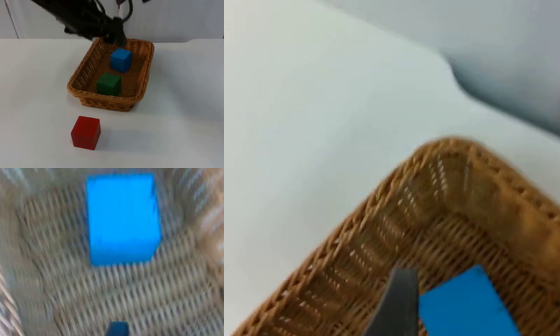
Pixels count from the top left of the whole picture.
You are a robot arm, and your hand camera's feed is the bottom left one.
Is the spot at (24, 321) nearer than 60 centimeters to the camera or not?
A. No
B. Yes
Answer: B
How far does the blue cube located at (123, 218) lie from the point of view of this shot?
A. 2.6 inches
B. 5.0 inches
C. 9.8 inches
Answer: C
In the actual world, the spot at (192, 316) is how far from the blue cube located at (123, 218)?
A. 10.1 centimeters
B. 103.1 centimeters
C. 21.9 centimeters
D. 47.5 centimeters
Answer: A
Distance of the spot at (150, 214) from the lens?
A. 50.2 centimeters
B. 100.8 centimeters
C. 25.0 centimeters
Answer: C
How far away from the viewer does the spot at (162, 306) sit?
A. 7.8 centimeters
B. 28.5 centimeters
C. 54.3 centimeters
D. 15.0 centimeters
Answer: B
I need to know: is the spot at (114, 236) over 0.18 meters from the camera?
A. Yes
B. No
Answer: A
